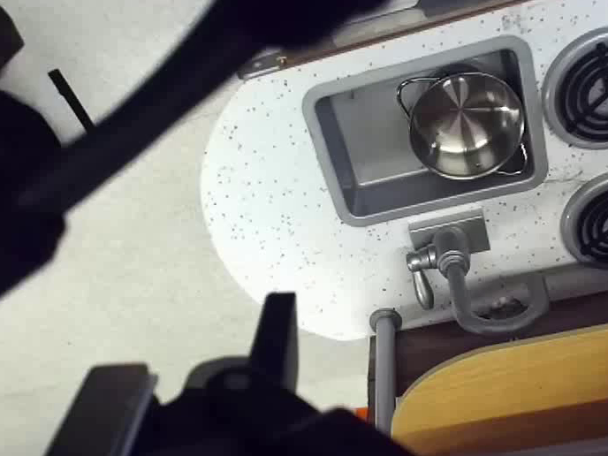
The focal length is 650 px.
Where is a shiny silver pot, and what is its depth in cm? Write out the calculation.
Position in the image: (467, 126)
Edge pixels: (409, 139), (522, 105)
Size in pixels = sqrt((522 - 409)^2 + (139 - 105)^2) = 118 px
Real size ≈ 13.4 cm
Distance from the camera = focal length * real size / size in pixels = 650 * 13.4 / 118 = 73.8 cm
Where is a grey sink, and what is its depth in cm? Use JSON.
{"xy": [378, 138], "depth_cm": 78.7}
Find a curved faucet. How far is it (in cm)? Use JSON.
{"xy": [458, 266], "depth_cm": 73.6}
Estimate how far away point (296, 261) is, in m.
0.84
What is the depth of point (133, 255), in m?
1.19
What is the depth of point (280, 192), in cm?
78.6
